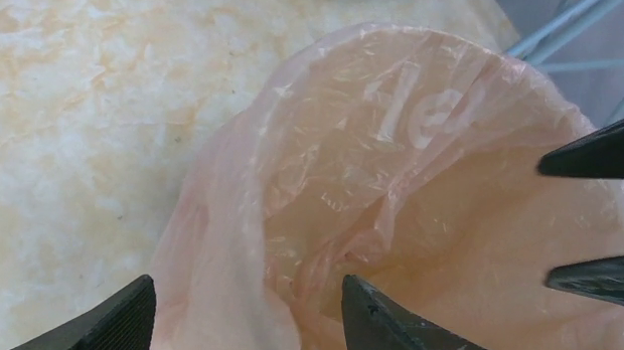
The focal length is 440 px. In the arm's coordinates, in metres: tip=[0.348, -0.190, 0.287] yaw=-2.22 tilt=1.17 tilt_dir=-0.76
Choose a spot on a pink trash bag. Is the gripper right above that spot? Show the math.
Pink trash bag: pixel (364, 177)
Spot straight below the gripper: (222, 301)
Error right in the picture ≈ 0.119 m
Error up in the picture ≈ 0.103 m
Picture right, in the arm's axes = (cos(yaw), sin(yaw)) = (cos(-2.22), sin(-2.22)) = (-0.605, -0.797)
Picture up, in the arm's axes = (-sin(yaw), cos(yaw)) = (0.797, -0.605)
Move = error right × picture right + error up × picture up = 0.119 × (-0.605, -0.797) + 0.103 × (0.797, -0.605) = (0.010, -0.157) m
Target = tip + move = (0.348, -0.190) + (0.010, -0.157) = (0.358, -0.347) m
Distance to move = √(0.010² + (-0.157)²) = 0.157 m
Lined up (within 0.02 m)? 0.157 ≥ 0.02, so no
